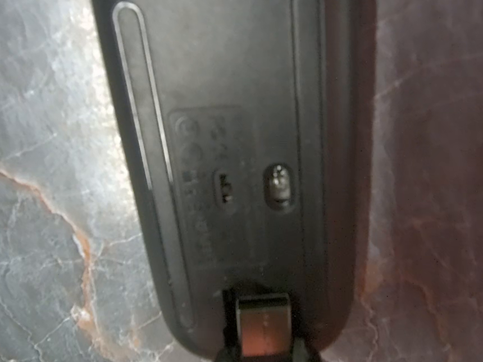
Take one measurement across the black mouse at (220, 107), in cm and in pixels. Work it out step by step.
Real size ≈ 6.4 cm
Endpoints: (116, 119), (372, 90)
Apparent size = √((372 − 116)² + (119 − 90)²) = 258 px
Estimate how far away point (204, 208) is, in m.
0.083
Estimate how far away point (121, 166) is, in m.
0.106
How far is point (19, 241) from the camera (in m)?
0.114
